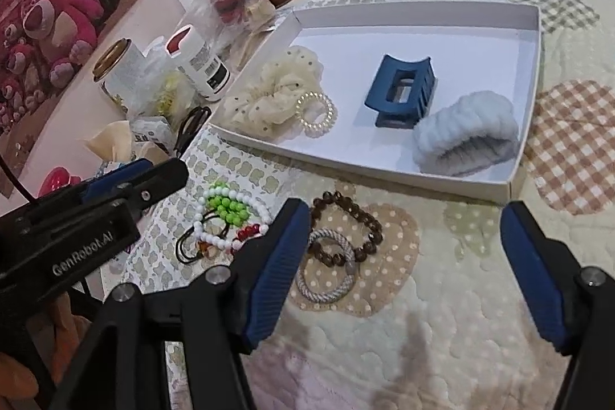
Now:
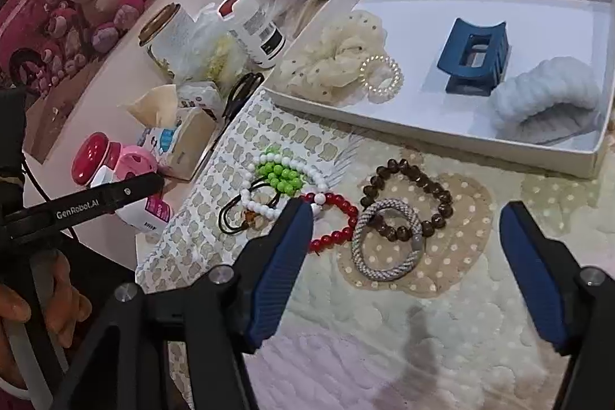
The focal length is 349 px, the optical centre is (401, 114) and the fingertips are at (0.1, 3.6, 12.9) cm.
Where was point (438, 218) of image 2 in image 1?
[368, 245]
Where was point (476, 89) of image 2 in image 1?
[402, 123]
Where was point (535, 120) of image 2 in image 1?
[454, 153]
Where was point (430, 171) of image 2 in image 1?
[361, 202]
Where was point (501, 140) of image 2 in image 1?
[422, 174]
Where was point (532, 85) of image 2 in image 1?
[449, 122]
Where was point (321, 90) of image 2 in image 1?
[262, 126]
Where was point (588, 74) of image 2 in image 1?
[505, 108]
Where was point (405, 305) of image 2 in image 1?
[345, 324]
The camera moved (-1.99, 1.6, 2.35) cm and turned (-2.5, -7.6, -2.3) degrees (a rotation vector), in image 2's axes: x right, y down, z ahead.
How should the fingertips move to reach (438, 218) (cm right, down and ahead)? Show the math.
Same point in image 1: (368, 245)
Lens distortion: too large to triangulate
Estimated depth ≈ 23.3 cm
Right of the camera ≈ 2.5 cm
Down from the camera ≈ 7.2 cm
Offset = (right, down, depth) − fingertips = (2.5, 7.2, 23.3) − (0.1, 3.6, 12.9) = (2.4, 3.6, 10.4) cm
Between the fingers? no
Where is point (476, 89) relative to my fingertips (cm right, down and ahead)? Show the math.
Same point in image 1: (402, 123)
Lens distortion: small
With the camera's turn undone = (402, 123) rotated by (2.5, 7.6, 2.3) degrees = (449, 109)
Disparity in x = 449 − 476 = -27 px
Pixels from centre = 449 − 401 = 48 px
Depth = (focal length × move right − pixels from centre × move ahead) ÷ disparity = (349 × (-1.99) − 48 × 2.35) ÷ (-27) = (-694.51 − 112.8) ÷ (-27) = -807.31 ÷ (-27) = 29.9 cm
Right of the camera = (x − centre x) × depth ÷ focal length = (476 − 401) × 29.9 ÷ 349 = 6.4 cm
Down from the camera = (y − centre y) × depth ÷ focal length = (89 − 114) × 29.9 ÷ 349 = -2.1 cm
Offset = (right, down, depth) − fingertips = (6.4, -2.1, 29.9) − (0.1, 3.6, 12.9) = (6.3, -5.7, 17.0) cm
Between the fingers? no
